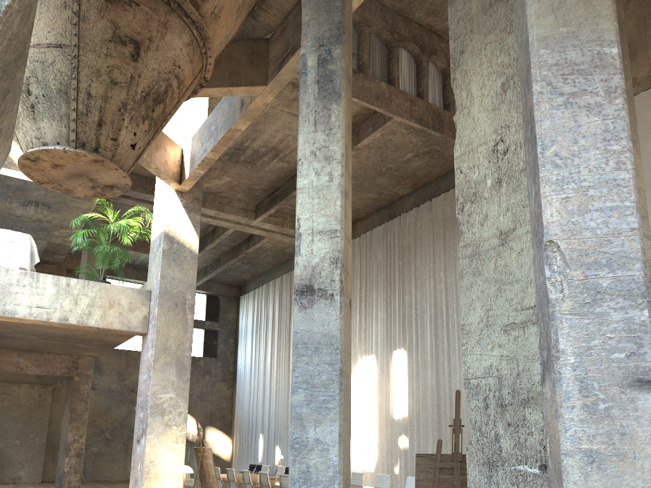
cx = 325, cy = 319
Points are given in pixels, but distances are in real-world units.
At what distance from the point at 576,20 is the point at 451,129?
469 inches

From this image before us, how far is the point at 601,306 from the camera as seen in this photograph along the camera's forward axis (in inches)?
75.4

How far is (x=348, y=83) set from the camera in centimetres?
401

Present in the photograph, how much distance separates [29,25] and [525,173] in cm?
244

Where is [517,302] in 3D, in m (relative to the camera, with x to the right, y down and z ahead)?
(1.04, -0.09, 3.03)

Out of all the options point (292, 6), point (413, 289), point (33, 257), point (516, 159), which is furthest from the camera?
point (413, 289)

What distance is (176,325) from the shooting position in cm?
885

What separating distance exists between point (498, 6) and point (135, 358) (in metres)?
23.7

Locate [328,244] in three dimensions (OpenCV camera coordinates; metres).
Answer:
(0.02, -0.48, 3.60)

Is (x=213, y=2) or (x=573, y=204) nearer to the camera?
(x=573, y=204)

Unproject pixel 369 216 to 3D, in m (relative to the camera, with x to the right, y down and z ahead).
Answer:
(1.52, -3.54, 19.26)

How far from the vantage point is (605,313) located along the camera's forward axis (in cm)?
191

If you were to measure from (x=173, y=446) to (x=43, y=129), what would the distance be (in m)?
5.52

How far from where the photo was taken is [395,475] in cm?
1613

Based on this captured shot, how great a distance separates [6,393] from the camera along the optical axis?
2168 cm

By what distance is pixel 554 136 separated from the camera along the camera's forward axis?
6.83ft

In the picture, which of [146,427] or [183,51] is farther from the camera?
[146,427]

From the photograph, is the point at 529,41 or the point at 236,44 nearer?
the point at 529,41

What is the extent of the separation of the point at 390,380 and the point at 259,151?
7601 mm

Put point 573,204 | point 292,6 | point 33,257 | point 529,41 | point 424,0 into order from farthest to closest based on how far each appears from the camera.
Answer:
point 424,0, point 33,257, point 292,6, point 529,41, point 573,204

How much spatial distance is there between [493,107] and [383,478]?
9.46 m

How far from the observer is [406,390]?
1629cm

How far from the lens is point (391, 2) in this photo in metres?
12.9
